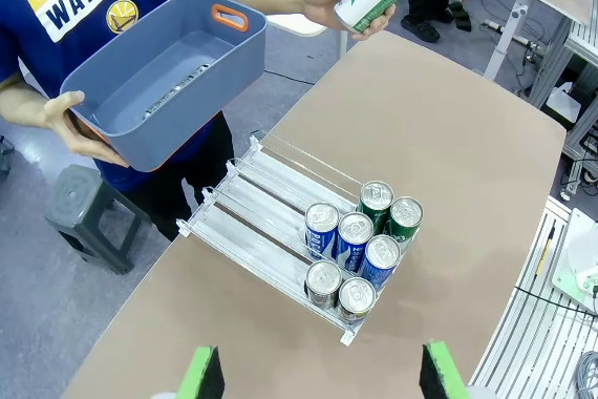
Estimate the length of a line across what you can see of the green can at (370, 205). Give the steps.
Actual size ~ 4.6 cm
Edge pixels: (359, 202), (389, 211)
Apparent size = sqrt((389 - 359)**2 + (211 - 202)**2) = 31 px
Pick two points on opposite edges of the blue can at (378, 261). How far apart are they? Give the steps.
Actual size ~ 4.5 cm
Edge pixels: (365, 254), (393, 269)
Apparent size = sqrt((393 - 365)**2 + (269 - 254)**2) = 32 px
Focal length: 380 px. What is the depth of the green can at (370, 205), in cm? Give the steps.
Depth = focal length * actual size / apparent size = 380 * 4.6 / 31 = 56.4 cm
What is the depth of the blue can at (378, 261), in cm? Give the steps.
Depth = focal length * actual size / apparent size = 380 * 4.5 / 32 = 53.4 cm
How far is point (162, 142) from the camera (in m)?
0.470
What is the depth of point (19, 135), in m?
1.904
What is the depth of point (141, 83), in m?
0.533
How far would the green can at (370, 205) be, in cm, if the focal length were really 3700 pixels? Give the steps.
Depth = focal length * actual size / apparent size = 3700 * 4.6 / 31 = 549.0 cm
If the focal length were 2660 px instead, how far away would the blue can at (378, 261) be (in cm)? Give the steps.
Depth = focal length * actual size / apparent size = 2660 * 4.5 / 32 = 374.1 cm
